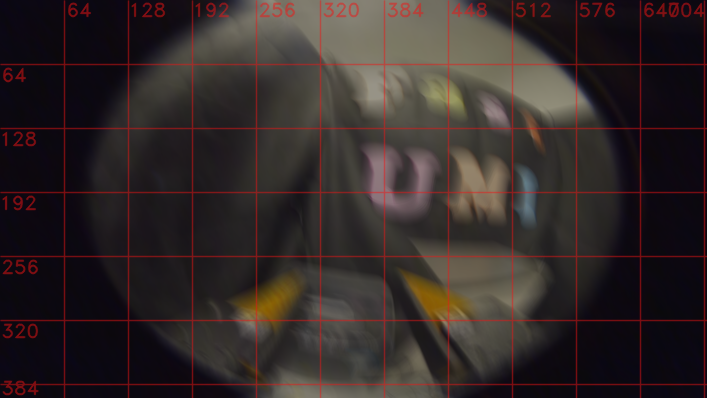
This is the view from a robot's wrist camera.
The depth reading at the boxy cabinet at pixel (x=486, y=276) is 29.7 cm.
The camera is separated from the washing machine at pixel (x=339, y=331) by 35.4 cm.
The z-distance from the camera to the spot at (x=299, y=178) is 66.2 cm.
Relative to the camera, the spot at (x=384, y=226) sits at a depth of 77.1 cm.
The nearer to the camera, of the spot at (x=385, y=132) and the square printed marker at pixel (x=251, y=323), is the square printed marker at pixel (x=251, y=323).
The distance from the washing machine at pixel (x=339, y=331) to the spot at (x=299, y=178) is 60.3 cm.
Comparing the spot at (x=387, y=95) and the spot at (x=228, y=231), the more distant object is the spot at (x=387, y=95).
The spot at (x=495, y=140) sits 65.9 cm from the camera.
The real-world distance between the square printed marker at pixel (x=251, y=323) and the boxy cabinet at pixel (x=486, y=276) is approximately 42.7 cm.
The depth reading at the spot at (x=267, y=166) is 49.9 cm.
